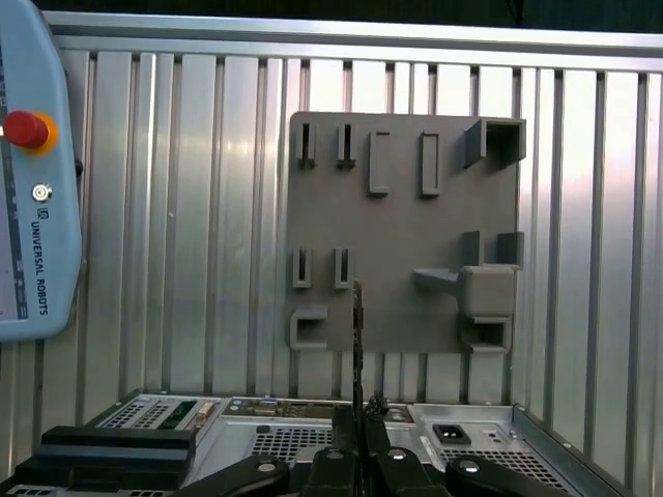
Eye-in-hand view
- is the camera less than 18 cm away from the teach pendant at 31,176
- No
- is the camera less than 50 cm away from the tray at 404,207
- Yes
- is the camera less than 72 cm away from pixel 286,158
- Yes
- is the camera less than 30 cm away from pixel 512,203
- No
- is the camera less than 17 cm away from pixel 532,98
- No
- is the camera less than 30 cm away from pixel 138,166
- No
